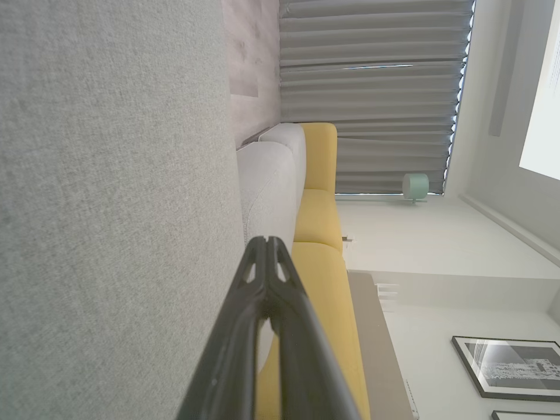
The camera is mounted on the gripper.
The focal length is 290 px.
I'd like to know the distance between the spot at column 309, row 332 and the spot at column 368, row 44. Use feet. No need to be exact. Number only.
13
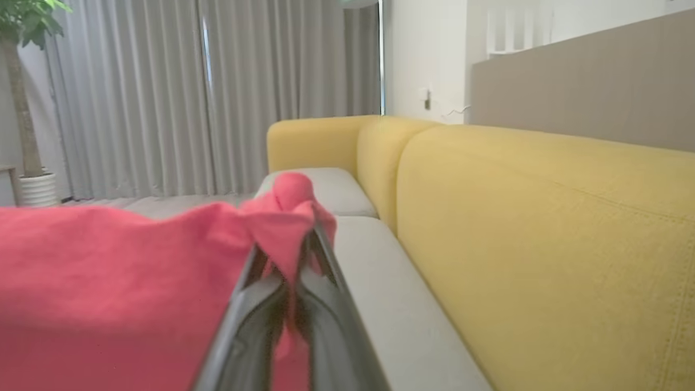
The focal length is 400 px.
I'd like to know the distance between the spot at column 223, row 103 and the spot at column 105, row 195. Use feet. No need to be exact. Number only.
5
